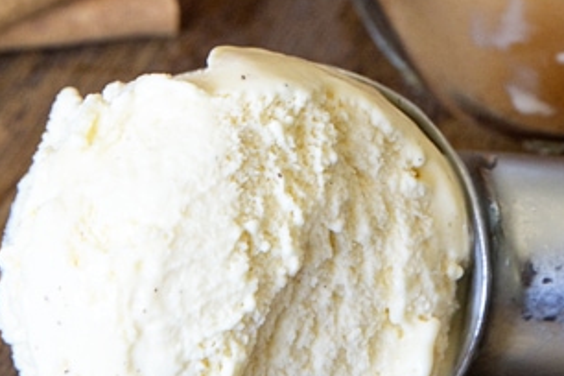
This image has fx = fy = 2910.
### Guess how far the cinnamon stick at pixel <96, 13> is from the lens. Measure in centimetres. A rough figure will do.
about 39cm

### Estimate how far from the lens the ice cream scoop at pixel <236, 281> is. Measure in centimetres. A rough figure will do.
about 31cm

### Based on this photo, what's the distance between the ice cream scoop at pixel <236, 281> and the cinnamon stick at pixel <96, 13>? Measure in centimetres. A rough figure will do.
about 9cm

